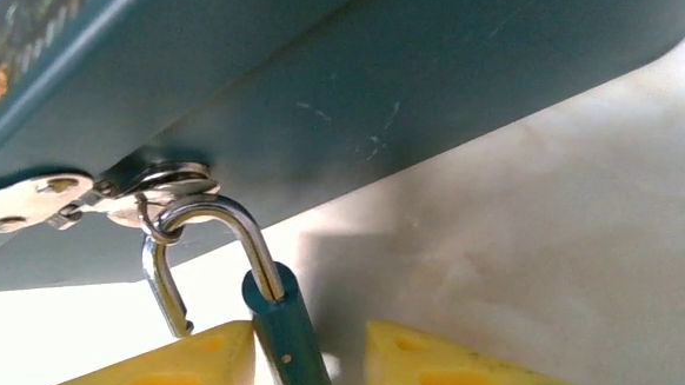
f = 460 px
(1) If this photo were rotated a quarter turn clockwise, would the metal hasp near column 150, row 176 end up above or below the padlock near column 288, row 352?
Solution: Above.
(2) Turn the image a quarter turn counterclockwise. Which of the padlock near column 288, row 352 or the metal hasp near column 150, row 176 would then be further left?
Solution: The metal hasp.
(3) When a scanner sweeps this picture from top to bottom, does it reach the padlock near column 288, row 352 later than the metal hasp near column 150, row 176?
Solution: Yes.
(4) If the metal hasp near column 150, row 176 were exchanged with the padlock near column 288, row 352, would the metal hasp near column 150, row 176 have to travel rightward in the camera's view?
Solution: Yes.
